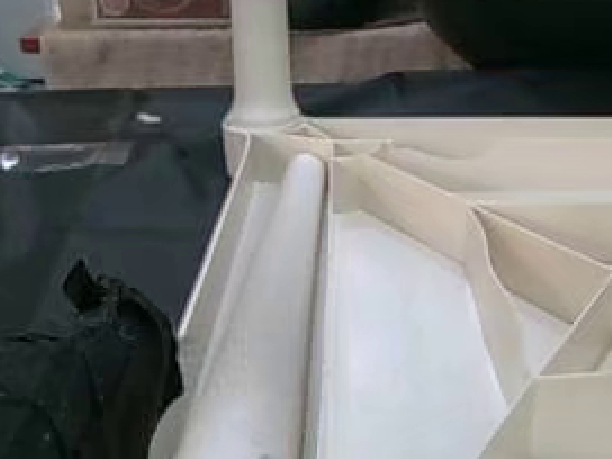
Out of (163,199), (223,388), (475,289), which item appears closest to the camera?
(223,388)

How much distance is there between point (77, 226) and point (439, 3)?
507 mm

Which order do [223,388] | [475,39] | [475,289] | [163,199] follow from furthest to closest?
[475,39], [163,199], [475,289], [223,388]

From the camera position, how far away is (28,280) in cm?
45.5

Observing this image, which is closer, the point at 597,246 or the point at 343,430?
the point at 343,430

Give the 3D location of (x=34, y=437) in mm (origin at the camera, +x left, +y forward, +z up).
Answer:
(21, 75, -16)

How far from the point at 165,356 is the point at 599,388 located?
0.223 metres

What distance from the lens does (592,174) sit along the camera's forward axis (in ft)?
1.849

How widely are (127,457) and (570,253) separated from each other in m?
0.329

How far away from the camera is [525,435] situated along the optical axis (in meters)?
0.293

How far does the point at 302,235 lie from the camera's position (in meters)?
0.433

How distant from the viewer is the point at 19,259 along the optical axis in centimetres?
47.9

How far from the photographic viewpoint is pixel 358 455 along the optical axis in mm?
309

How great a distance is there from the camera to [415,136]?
23.36 inches

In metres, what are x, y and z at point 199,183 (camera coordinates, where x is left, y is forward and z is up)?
(0.064, 0.577, 0.028)

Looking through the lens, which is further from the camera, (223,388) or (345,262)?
(345,262)

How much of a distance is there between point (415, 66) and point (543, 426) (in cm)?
90.4

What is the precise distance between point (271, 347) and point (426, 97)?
0.496 m

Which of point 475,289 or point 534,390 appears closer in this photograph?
point 534,390

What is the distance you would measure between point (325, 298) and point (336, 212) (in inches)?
4.53

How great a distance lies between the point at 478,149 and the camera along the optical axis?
58.5 centimetres

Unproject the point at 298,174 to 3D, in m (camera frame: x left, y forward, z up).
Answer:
(0.003, 0.532, 0.031)

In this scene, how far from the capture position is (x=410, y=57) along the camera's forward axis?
115.6cm
